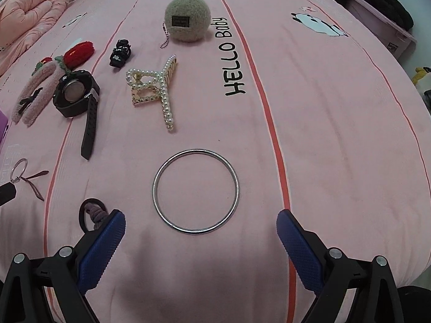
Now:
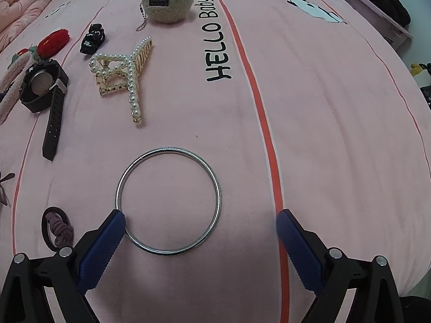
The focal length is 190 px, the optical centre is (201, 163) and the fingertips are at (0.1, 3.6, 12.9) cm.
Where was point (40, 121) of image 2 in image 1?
[74, 125]
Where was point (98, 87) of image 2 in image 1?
[132, 97]
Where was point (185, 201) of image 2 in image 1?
[211, 191]
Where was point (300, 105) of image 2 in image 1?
[302, 115]
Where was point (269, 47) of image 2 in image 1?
[276, 65]
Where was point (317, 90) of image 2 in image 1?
[317, 102]
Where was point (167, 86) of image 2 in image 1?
[193, 99]
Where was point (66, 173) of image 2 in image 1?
[104, 170]
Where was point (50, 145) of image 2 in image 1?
[87, 145]
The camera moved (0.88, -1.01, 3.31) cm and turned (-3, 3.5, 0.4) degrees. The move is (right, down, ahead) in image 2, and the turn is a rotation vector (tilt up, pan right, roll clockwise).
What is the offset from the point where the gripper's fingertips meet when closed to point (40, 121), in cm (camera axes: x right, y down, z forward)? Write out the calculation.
Match in image 1: (74, 125)
Lens distortion: too large to triangulate
Depth ~ 15.9 cm
Right of the camera ~ -18.9 cm
Down from the camera ~ -5.0 cm
From the fingertips = (right, down, depth) - fingertips = (-18.9, -5.0, 15.9) - (0.1, 3.6, 12.9) = (-19.0, -8.6, 3.0) cm
Would the fingertips close on that exact spot? no
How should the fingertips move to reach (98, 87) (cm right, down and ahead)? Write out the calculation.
Match in image 1: (132, 97)
Lens distortion: too large to triangulate
Depth ~ 16.6 cm
Right of the camera ~ -10.7 cm
Down from the camera ~ -8.0 cm
From the fingertips = (right, down, depth) - fingertips = (-10.7, -8.0, 16.6) - (0.1, 3.6, 12.9) = (-10.8, -11.6, 3.7) cm
Would the fingertips close on that exact spot? no
